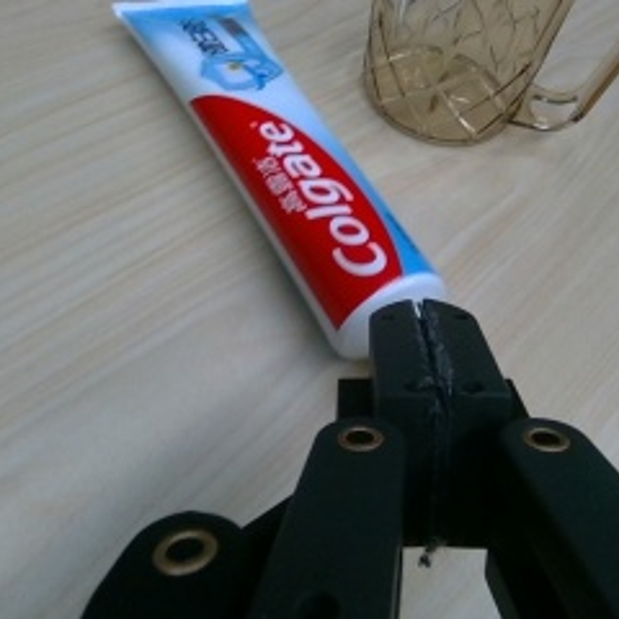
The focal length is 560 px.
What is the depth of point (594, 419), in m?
0.185
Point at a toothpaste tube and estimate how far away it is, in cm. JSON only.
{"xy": [359, 266], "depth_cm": 15.5}
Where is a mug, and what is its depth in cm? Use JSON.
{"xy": [457, 50], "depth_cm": 20.9}
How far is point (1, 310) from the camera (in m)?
0.168
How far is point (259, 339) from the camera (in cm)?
17.9
